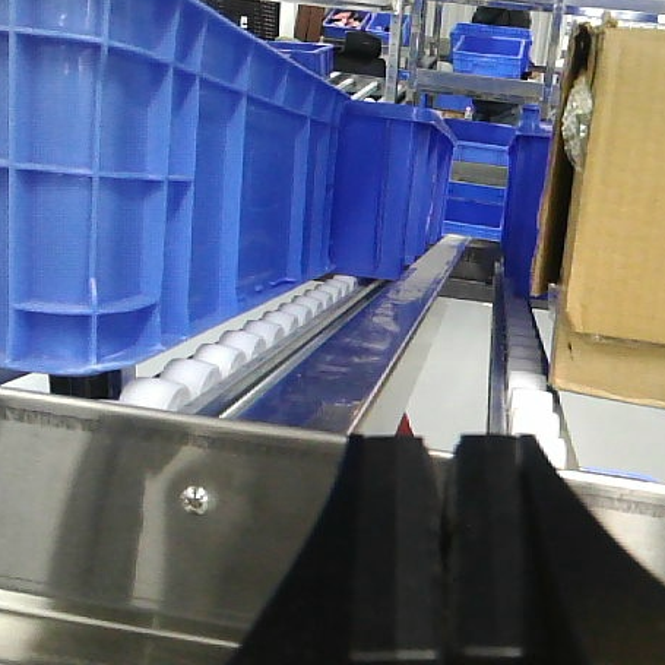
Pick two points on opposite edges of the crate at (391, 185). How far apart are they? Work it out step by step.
Physical size ≈ 16.9 cm
Edges: (381, 277), (400, 105)
Size in the image = √((400 - 381)² + (277 - 105)²) = 173 px
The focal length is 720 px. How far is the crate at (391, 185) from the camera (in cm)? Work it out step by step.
Depth = focal length · physical size / size in the image = 720 · 16.9 / 173 = 70.3 cm
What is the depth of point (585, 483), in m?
0.232
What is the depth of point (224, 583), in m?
0.228
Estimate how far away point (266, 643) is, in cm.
7.0
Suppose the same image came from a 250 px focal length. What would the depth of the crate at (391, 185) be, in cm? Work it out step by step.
Depth = focal length · physical size / size in the image = 250 · 16.9 / 173 = 24.4 cm
